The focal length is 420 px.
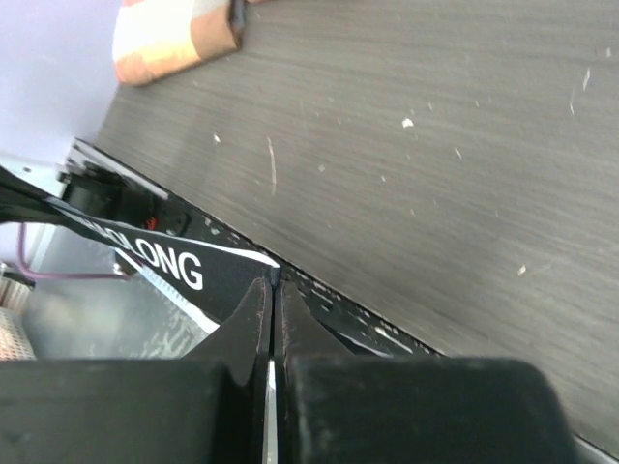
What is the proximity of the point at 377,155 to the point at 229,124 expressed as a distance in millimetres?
238

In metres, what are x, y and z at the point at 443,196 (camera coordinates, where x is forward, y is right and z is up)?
(0.412, 0.128, 0.034)

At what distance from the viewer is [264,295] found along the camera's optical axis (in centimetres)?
12.2

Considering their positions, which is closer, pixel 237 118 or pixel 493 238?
pixel 493 238

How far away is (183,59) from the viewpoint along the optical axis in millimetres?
634

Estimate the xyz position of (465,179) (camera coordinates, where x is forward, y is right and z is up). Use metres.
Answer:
(0.405, 0.146, 0.050)

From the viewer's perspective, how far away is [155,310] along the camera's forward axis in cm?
59.2

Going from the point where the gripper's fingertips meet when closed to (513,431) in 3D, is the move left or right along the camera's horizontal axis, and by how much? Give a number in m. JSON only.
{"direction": "right", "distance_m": 0.028}

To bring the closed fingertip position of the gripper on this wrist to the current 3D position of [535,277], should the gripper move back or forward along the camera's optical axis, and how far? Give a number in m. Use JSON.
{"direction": "forward", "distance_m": 0.211}

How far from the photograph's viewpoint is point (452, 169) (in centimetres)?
41.3

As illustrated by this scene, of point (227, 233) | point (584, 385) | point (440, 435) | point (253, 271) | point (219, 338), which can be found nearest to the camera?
point (440, 435)

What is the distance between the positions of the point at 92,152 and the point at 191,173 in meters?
0.29

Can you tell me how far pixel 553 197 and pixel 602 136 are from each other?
59mm

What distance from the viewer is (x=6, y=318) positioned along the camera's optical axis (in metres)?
0.83

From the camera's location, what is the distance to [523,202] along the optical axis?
37.5 cm

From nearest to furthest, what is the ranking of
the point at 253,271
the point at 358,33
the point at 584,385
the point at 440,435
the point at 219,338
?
the point at 440,435 → the point at 219,338 → the point at 253,271 → the point at 584,385 → the point at 358,33

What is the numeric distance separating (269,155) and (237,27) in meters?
0.22

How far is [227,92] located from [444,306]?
16.55 inches

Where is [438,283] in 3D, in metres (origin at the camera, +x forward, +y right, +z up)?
(0.399, 0.120, -0.048)

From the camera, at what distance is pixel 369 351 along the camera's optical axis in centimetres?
42.1

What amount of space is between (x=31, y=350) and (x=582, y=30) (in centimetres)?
95.8

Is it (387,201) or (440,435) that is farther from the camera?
(387,201)

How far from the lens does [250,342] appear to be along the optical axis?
8.6 centimetres

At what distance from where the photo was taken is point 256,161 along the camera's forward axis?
21.57 inches

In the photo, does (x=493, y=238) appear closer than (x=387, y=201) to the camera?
Yes

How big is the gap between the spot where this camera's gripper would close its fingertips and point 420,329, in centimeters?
28.6

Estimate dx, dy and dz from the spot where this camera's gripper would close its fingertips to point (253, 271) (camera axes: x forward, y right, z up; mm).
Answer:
(8, -8, 5)
